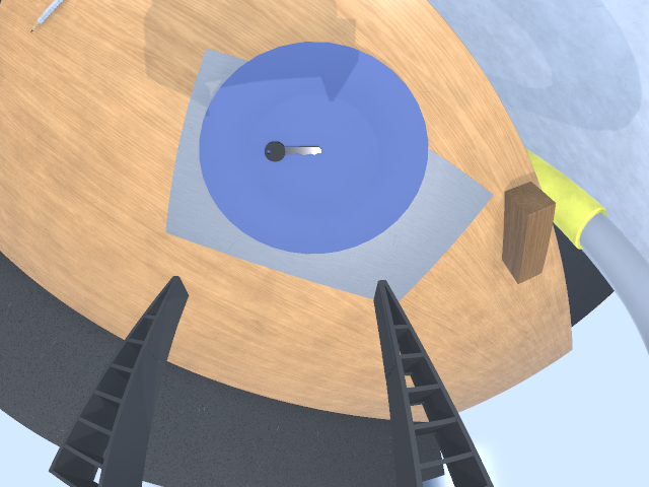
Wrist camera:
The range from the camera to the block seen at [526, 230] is 0.25m.
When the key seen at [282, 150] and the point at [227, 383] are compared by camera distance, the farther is the point at [227, 383].
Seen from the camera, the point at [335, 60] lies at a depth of 0.18m.
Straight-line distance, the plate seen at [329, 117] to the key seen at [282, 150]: 0.05m.
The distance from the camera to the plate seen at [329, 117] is 0.22m.
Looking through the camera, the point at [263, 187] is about 0.26m away.
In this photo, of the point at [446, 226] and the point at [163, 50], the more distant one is the point at [446, 226].
